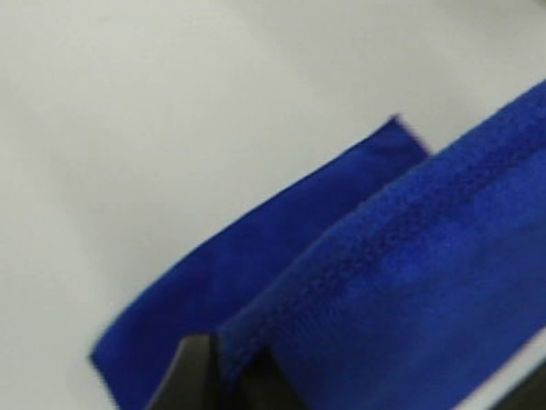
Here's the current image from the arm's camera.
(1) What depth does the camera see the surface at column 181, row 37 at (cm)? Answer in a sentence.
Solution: Seen from the camera, the surface at column 181, row 37 lies at a depth of 61.0 centimeters.
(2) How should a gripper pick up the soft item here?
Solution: Pinch an edge and lift gently.
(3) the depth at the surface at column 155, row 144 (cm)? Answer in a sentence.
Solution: The depth of the surface at column 155, row 144 is 56.5 centimeters.
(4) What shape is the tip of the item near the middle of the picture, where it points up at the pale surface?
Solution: It is a pointed corner.
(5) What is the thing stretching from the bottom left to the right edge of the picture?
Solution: It looks like a folded blue cloth, probably a towel.
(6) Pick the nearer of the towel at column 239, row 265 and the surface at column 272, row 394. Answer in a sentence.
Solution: Between the towel at column 239, row 265 and the surface at column 272, row 394, the one that comes first in depth is the surface at column 272, row 394.
